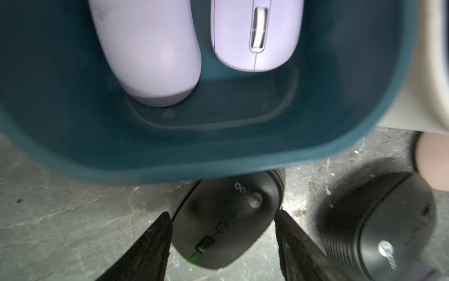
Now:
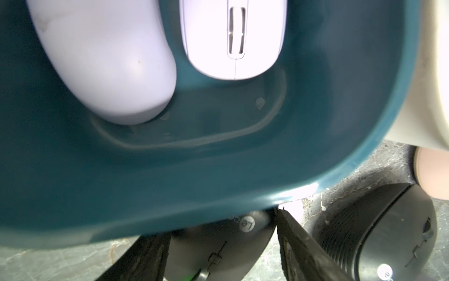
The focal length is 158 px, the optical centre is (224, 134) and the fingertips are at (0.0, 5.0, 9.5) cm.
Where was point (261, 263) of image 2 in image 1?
[268, 240]
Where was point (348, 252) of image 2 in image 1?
[351, 229]
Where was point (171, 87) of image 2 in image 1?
[197, 76]
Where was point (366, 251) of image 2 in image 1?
[368, 228]
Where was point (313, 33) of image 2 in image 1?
[324, 33]
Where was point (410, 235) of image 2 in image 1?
[410, 217]
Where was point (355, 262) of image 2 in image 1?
[358, 238]
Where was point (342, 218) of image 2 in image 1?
[346, 202]
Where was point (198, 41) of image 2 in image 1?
[225, 36]
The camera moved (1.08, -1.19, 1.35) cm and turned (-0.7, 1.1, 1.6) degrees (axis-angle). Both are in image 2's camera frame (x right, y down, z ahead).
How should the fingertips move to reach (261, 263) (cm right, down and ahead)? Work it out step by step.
Same point in image 1: (268, 240)
Lens distortion: small
Corrected for the turn = (268, 240) rotated by (0.7, -1.1, -1.6) degrees = (267, 235)
Parallax in y = 235 − 263 = -28 px
Pixels from centre = 235 − 134 = 101 px
Depth = (focal length × move down − pixels from centre × move ahead) / parallax = (158 × (-1.19) − 101 × 1.35) / (-28) = (-188.02 − 136.35) / (-28) = -324.37 / (-28) = 11.6 cm
Right of the camera ≈ 2.7 cm
Down from the camera ≈ 8.9 cm
Offset = (right, down, depth) − fingertips = (2.7, 8.9, 11.6) − (0.0, 5.0, 9.5) = (2.7, 3.9, 2.1) cm
Between the fingers? no
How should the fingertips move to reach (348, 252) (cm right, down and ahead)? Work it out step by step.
Same point in image 1: (351, 229)
Lens distortion: small
Corrected for the turn = (351, 229) rotated by (0.7, -1.1, -1.6) degrees = (348, 222)
Parallax in y = 222 − 252 = -30 px
Pixels from centre = 222 − 134 = 88 px
Depth = (focal length × move down − pixels from centre × move ahead) / parallax = (158 × (-1.19) − 88 × 1.35) / (-30) = (-188.02 − 118.8) / (-30) = -306.82 / (-30) = 10.2 cm
Right of the camera ≈ 8.1 cm
Down from the camera ≈ 7.2 cm
Offset = (right, down, depth) − fingertips = (8.1, 7.2, 10.2) − (0.0, 5.0, 9.5) = (8.1, 2.2, 0.7) cm
Between the fingers? no
